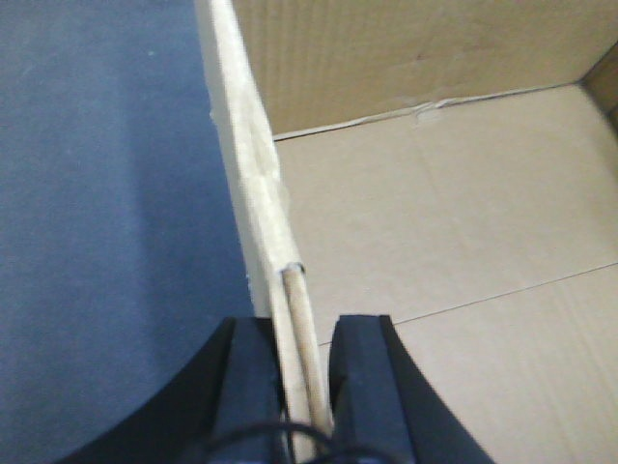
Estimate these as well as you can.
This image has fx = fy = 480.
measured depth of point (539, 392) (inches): 11.1
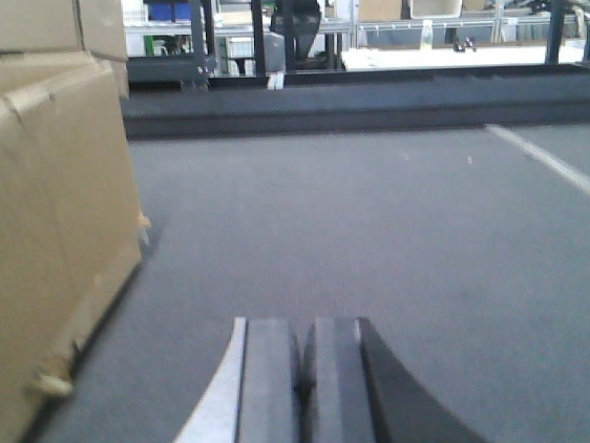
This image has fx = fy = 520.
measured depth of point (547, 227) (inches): 21.4
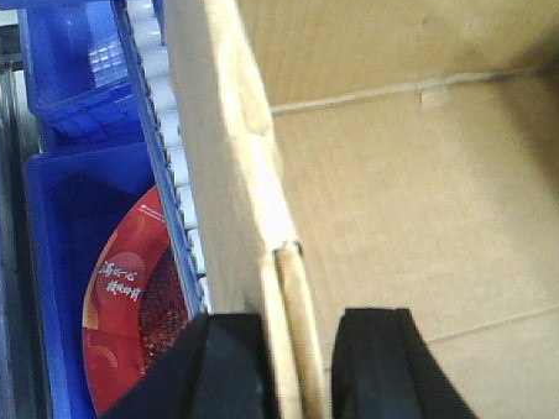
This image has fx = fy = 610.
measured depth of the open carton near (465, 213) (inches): 13.3
